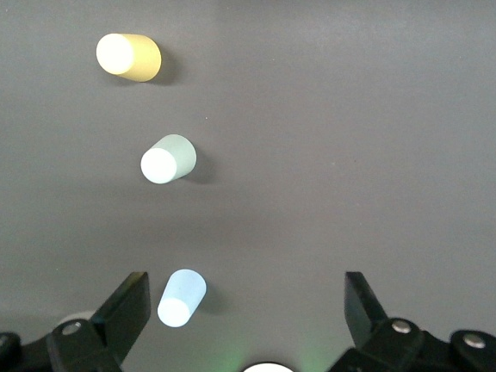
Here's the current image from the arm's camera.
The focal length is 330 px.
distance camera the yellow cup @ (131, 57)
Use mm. 480 millimeters.
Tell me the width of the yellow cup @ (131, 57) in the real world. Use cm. 6.5 centimeters.
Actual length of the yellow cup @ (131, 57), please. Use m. 0.100 meters.
